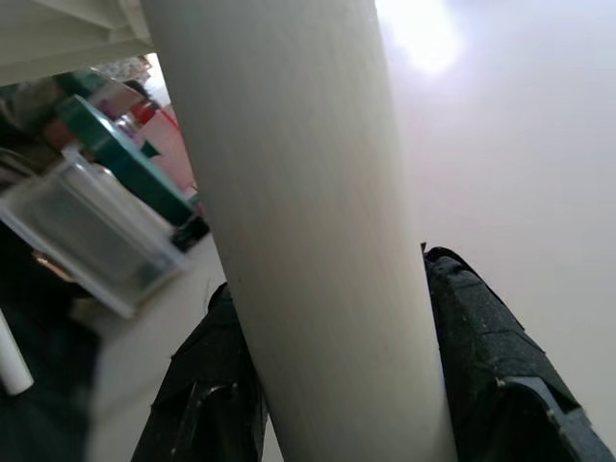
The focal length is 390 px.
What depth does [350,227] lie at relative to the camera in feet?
0.184

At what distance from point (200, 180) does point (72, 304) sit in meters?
0.842

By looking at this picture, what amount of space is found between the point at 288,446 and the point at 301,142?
2.01 inches

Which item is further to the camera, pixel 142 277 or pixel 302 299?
pixel 142 277

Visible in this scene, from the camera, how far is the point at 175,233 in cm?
75.6

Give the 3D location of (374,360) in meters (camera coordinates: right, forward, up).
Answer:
(0.010, 0.058, -0.020)

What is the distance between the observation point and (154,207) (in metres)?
0.736

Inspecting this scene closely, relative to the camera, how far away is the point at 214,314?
7.6 cm

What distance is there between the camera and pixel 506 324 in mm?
63

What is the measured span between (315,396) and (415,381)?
16 mm

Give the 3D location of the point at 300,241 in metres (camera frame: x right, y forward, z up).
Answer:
(-0.001, 0.055, -0.002)

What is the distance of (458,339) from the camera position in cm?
6.6

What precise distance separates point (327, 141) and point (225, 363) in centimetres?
3.9

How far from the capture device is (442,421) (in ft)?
0.207

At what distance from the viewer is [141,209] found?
693 mm

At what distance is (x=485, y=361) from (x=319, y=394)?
0.085 feet

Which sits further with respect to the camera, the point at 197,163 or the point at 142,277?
the point at 142,277

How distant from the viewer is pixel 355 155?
0.055 m

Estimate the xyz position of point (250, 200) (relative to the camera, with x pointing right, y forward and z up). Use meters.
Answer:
(-0.008, 0.056, 0.004)

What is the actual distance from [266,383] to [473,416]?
0.033 m
